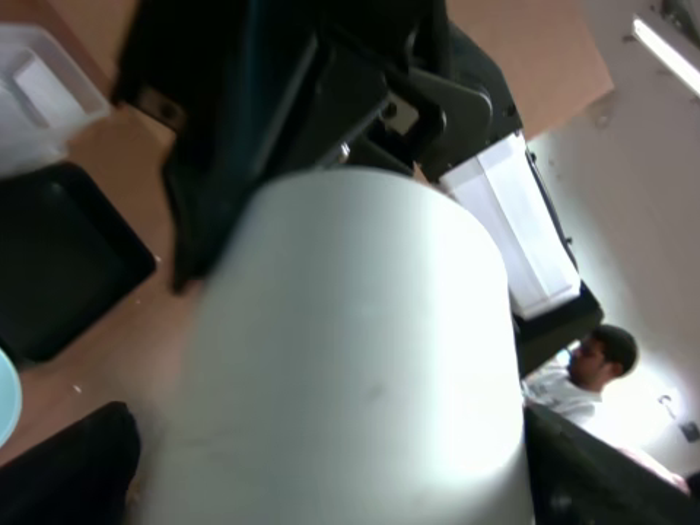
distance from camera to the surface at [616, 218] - 319.6 centimeters
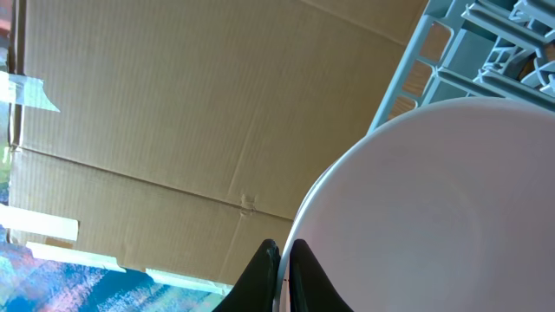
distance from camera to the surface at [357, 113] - 51.2 centimeters
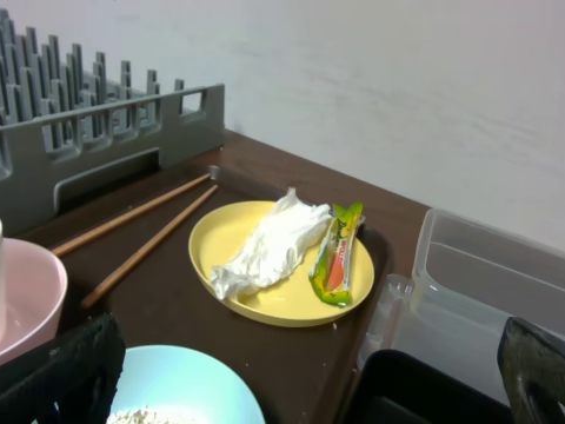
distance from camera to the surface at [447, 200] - 58.5 centimeters
